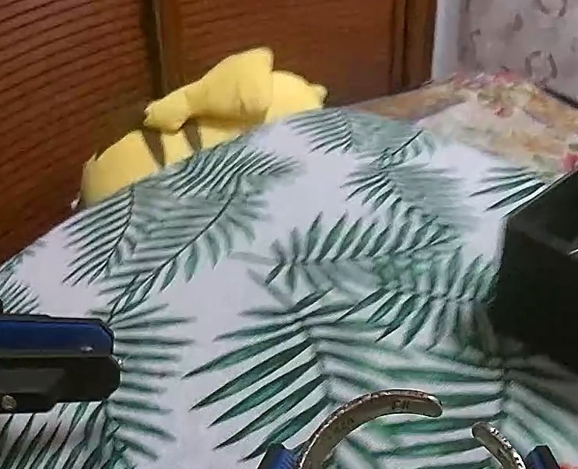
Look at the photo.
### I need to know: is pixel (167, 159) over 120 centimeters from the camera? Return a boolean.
False

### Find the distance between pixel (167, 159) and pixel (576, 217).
54.9 centimeters.

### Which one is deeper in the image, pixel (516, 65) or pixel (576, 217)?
Pixel (516, 65).

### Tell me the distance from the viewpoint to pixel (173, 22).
86.7 centimeters.

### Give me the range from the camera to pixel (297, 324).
21.7 centimeters.

